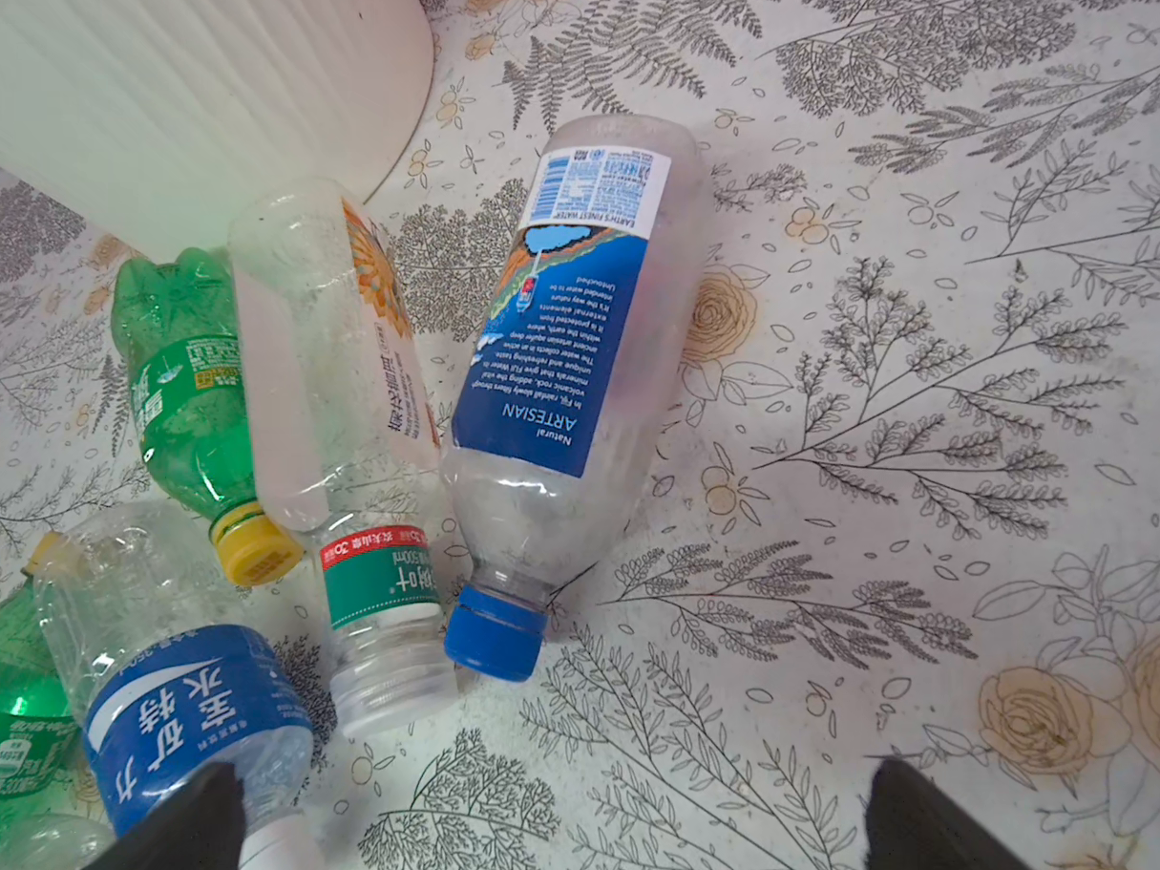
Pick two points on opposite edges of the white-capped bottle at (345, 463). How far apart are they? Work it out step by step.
Actual span: about 20.5 cm
Edge pixels: (284, 188), (404, 722)
Apparent span = sqrt((404 - 284)^2 + (722 - 188)^2) = 547 px
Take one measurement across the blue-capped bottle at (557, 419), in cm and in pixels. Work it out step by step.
Actual span: about 17.5 cm
Edge pixels: (476, 669), (656, 118)
Apparent span = sqrt((656 - 476)^2 + (669 - 118)^2) = 580 px
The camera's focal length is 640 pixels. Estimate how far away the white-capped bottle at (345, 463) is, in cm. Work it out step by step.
Distance from the camera = focal length * actual span / apparent span = 640 * 20.5 / 547 = 24.0 cm
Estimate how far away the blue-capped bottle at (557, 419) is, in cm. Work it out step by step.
Distance from the camera = focal length * actual span / apparent span = 640 * 17.5 / 580 = 19.3 cm
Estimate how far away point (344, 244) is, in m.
0.260
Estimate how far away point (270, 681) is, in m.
0.229
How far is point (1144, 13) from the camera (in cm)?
23.8
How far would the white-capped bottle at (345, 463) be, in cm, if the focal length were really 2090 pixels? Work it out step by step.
Distance from the camera = focal length * actual span / apparent span = 2090 * 20.5 / 547 = 78.3 cm
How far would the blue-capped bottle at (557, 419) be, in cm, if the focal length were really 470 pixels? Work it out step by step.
Distance from the camera = focal length * actual span / apparent span = 470 * 17.5 / 580 = 14.2 cm
